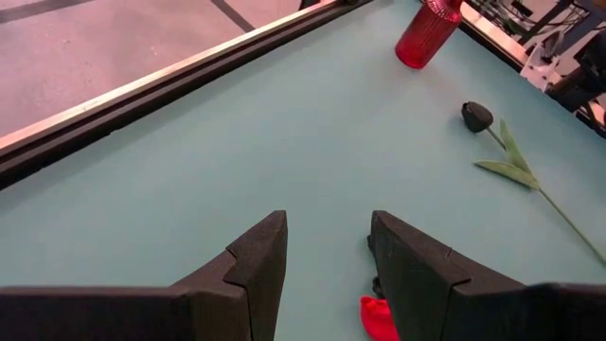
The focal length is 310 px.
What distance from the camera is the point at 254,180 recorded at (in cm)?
30.6

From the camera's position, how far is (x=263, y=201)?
298 millimetres

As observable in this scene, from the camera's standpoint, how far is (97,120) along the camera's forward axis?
274 millimetres

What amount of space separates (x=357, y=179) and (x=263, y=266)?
0.286m

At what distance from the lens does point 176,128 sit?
0.308m

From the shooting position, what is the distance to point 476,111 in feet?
1.427

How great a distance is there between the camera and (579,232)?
409mm

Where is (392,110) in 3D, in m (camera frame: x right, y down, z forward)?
(0.120, -0.086, 0.419)

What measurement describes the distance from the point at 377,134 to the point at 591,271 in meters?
0.319

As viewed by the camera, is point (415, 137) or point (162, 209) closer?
point (162, 209)

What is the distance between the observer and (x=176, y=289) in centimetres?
3.5

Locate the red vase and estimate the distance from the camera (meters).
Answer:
[427,34], 0.442 meters

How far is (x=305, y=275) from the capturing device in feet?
0.900

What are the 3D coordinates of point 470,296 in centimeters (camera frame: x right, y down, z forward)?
(2.9, 2.2, 5.4)

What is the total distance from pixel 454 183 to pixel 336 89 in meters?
0.192

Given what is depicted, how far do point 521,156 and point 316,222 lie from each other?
326 millimetres

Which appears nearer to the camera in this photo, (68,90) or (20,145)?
(20,145)
